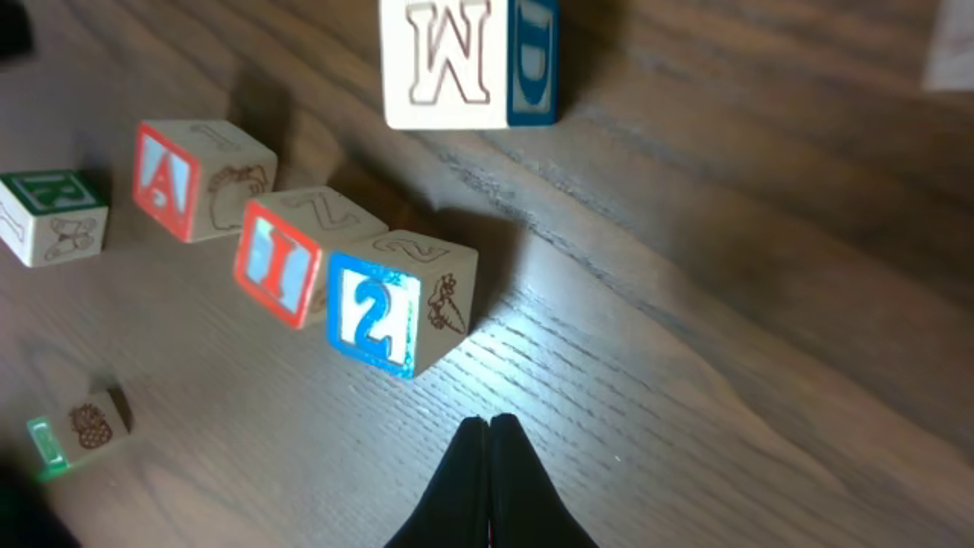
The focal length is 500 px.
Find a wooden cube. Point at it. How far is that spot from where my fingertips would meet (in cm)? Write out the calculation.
Where the fingertips would meet: at (481, 452), depth ≈ 9.5 cm
Wooden cube: at (168, 181), depth ≈ 15.4 cm
Ahead = object depth - fingertip depth = 15.4 - 9.5 = 5.9 cm
Right of the fingertips ≈ -9.9 cm
Down from the fingertips ≈ -6.3 cm
Total distance = √(ahead² + right² + down²) = √(5.9² + (-9.9)² + (-6.3)²) = 13.1 cm
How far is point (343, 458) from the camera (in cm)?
19.8
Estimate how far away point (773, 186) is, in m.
0.11
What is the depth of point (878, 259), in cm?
10.1
